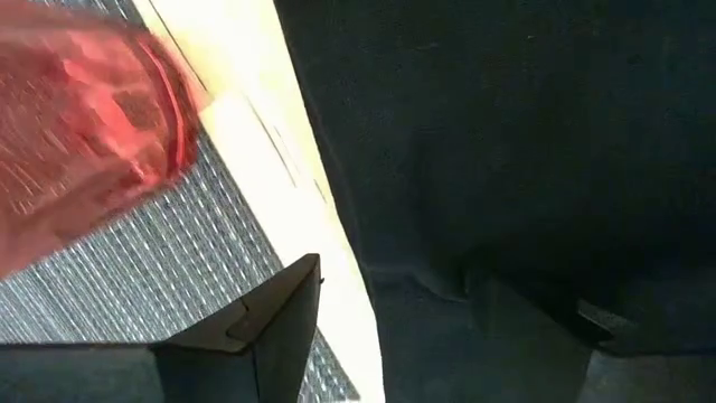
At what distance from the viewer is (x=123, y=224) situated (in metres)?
0.156

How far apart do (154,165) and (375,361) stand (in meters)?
0.104

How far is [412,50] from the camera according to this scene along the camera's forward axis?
9.3 centimetres

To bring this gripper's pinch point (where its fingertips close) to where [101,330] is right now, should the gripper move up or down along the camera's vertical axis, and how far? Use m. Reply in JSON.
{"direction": "down", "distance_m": 0.051}

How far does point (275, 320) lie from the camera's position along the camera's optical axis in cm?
6.6

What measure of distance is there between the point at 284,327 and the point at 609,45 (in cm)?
9.3

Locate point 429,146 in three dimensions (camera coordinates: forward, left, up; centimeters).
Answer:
(10.1, -1.9, 1.6)

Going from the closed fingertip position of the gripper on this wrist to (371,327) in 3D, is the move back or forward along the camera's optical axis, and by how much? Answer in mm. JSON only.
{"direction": "forward", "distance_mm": 23}

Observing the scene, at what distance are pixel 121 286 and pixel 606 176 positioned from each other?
0.202 meters

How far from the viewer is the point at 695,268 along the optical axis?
91 millimetres

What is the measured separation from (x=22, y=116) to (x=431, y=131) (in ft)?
0.310

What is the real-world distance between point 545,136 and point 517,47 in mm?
23

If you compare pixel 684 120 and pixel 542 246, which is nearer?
pixel 684 120

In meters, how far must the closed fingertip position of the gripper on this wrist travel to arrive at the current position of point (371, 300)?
0.024

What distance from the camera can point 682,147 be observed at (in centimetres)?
8.3

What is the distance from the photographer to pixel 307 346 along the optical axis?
89 millimetres

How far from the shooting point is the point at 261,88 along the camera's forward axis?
0.366 ft

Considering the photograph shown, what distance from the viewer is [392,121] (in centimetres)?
10.1

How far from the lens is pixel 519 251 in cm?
10.4

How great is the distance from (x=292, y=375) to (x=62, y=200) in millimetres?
71

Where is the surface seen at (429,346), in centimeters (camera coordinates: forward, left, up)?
(12.6, -2.4, -5.0)

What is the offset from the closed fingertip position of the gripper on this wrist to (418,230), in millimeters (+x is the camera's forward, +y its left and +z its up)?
(2, -8, 10)

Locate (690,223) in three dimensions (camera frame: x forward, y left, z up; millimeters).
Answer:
(88, -81, -5)
